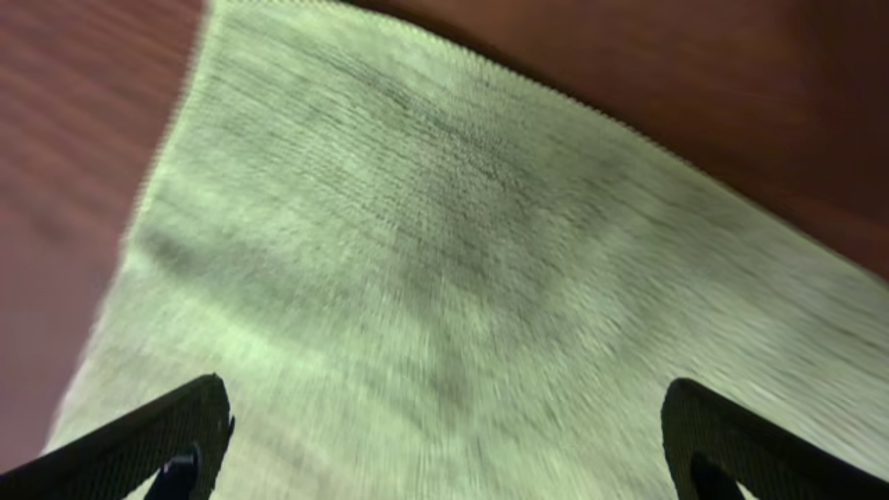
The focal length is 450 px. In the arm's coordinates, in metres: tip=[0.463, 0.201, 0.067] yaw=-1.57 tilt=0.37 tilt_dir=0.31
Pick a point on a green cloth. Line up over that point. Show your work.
Green cloth: pixel (446, 268)
Where the gripper would land: (465, 326)
Error right in the picture ≈ -0.007 m
Error up in the picture ≈ 0.022 m
Picture right, in the arm's axes = (cos(yaw), sin(yaw)) = (cos(-1.57), sin(-1.57)) = (0.001, -1.000)
Picture up, in the arm's axes = (-sin(yaw), cos(yaw)) = (1.000, 0.001)
Move = error right × picture right + error up × picture up = -0.007 × (0.001, -1.000) + 0.022 × (1.000, 0.001) = (0.022, 0.007) m
Target = tip + move = (0.463, 0.201) + (0.022, 0.007) = (0.485, 0.208) m
Distance to move = √(0.022² + 0.007²) = 0.023 m
Lined up before the move (within 0.02 m)? 0.023 ≥ 0.02, so no
